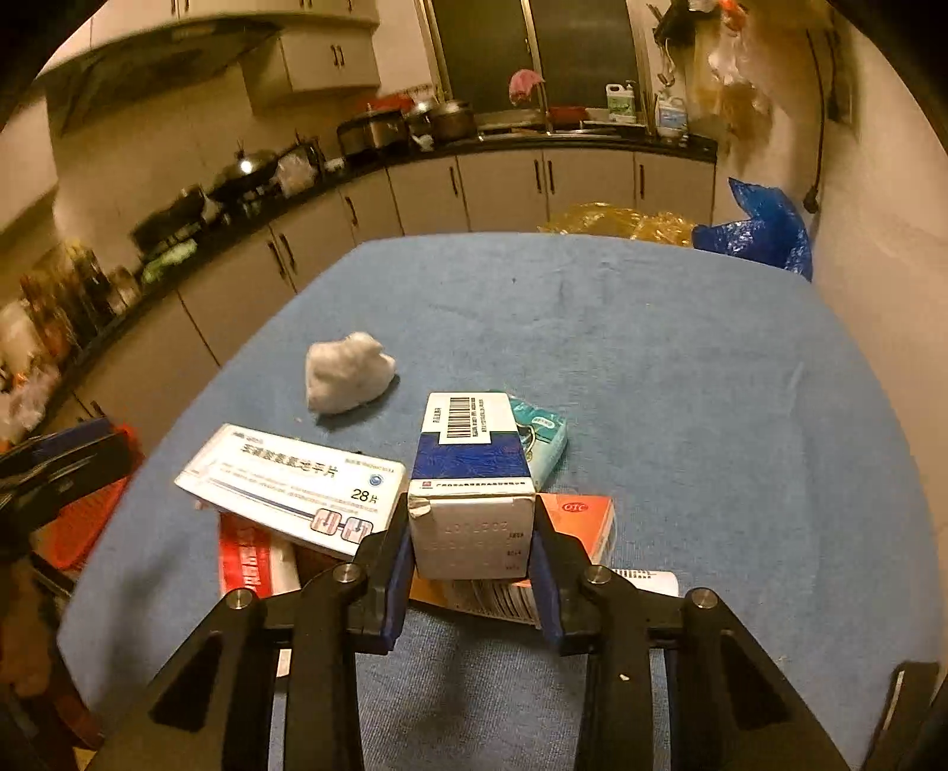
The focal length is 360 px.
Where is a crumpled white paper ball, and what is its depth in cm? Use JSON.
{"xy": [347, 374], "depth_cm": 22.5}
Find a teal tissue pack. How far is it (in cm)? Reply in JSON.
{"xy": [543, 433], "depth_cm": 19.4}
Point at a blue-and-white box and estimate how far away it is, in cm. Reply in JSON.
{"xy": [471, 463], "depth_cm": 10.7}
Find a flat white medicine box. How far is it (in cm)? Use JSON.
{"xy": [297, 481], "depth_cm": 14.3}
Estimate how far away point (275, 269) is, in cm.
99.5
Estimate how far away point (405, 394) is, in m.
0.259
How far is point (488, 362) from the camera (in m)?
0.270
